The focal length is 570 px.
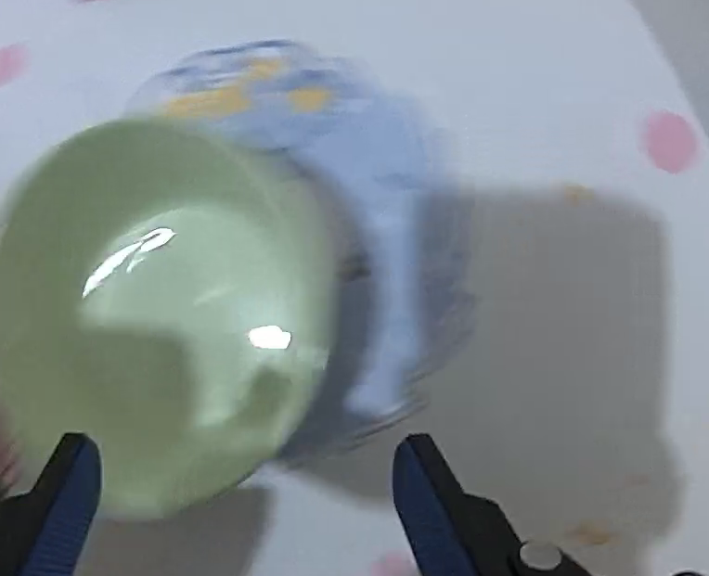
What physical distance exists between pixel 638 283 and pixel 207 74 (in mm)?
188

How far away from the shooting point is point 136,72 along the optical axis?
221 mm

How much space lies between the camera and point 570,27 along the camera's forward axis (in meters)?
0.202

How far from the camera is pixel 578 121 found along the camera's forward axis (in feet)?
0.659

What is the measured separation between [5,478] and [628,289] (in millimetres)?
282

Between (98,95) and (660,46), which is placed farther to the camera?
(98,95)

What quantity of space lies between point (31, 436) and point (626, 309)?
212 millimetres

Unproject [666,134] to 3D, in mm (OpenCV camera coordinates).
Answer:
(126, -59, 197)

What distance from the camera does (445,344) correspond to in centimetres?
20.4

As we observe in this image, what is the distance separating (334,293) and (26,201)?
113mm

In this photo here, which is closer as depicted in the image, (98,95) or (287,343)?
(287,343)

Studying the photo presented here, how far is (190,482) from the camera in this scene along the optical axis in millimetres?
161

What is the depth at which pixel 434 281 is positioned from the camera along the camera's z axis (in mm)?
205

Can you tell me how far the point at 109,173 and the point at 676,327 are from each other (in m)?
0.213

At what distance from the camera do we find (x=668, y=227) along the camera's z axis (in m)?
0.196

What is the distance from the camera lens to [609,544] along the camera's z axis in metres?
0.194

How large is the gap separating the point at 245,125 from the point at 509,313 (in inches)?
4.82

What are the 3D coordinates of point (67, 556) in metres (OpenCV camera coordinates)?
(-0.046, 0.046, 0.079)

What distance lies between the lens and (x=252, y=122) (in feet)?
0.703

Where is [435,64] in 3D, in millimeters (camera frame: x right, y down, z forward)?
(34, -85, 208)
